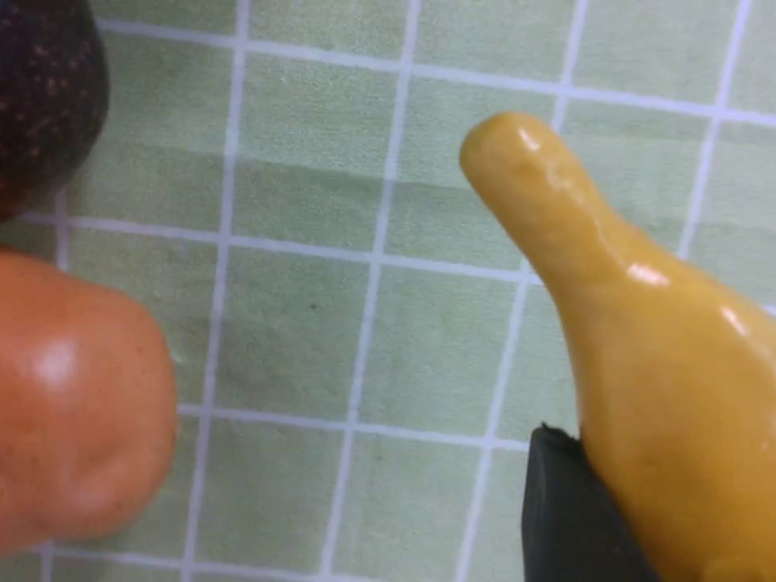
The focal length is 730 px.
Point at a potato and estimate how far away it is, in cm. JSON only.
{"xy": [6, 397], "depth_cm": 13.9}
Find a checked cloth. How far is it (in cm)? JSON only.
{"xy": [369, 339], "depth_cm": 19.9}
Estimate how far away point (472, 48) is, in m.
0.182
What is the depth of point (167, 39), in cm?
18.1
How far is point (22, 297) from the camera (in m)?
0.144
